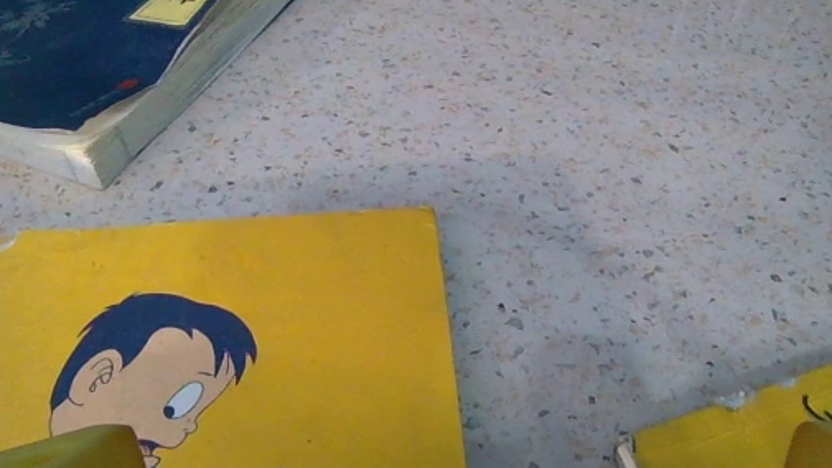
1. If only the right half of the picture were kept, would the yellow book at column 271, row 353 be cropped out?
yes
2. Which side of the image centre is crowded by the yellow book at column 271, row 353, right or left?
left
